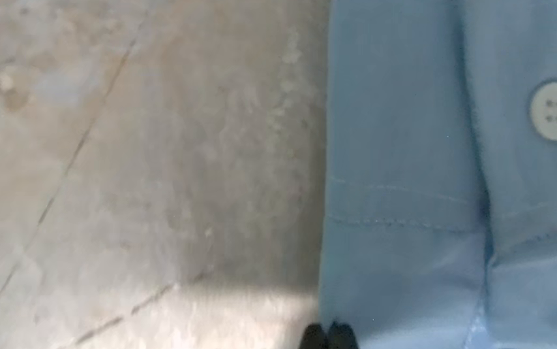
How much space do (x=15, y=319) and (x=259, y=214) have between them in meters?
0.060

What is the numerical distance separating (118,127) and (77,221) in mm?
22

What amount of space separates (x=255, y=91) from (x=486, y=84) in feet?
0.168

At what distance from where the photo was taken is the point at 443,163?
98 millimetres

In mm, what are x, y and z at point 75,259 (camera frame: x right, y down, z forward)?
(-45, 17, 109)

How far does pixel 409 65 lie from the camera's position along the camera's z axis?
93mm

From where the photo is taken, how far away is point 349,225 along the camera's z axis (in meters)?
0.103

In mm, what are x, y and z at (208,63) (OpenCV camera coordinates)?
(-15, -23, 96)

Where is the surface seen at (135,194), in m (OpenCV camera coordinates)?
(-0.031, 0.003, 0.105)

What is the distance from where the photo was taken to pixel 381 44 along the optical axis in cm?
9.2

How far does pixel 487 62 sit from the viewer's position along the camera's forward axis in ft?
0.297

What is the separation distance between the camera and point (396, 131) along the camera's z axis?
97mm

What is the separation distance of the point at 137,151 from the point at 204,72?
2.2cm

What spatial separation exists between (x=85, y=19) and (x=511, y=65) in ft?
0.303

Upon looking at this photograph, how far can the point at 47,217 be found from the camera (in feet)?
0.349

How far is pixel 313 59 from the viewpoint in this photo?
95 mm

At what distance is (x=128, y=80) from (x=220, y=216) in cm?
3.5

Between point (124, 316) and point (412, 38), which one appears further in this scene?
point (124, 316)

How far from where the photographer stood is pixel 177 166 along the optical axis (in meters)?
0.103

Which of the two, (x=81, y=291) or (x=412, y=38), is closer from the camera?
(x=412, y=38)
